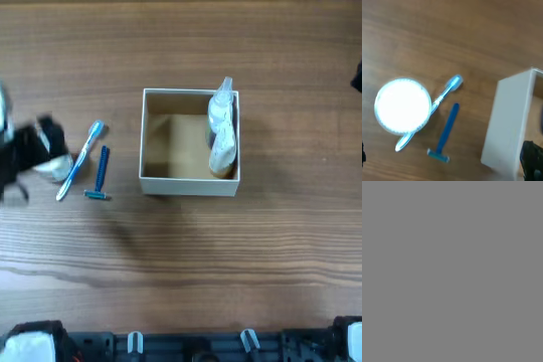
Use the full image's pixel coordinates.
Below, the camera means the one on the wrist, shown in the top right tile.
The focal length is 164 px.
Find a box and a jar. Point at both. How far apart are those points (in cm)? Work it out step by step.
Box: pixel (508, 126), depth ≈ 28.6 cm
Jar: pixel (403, 106), depth ≈ 23.4 cm
Offset in the image plane ≈ 17.5 cm
Depth offset = 28.6 − 23.4 = 5.2 cm
Distance = √(offset in the image plane² + depth offset²) = √(17.5² + 5.2²) = 18.3 cm
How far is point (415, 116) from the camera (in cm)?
23.7
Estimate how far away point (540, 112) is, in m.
0.39
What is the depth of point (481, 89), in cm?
35.9
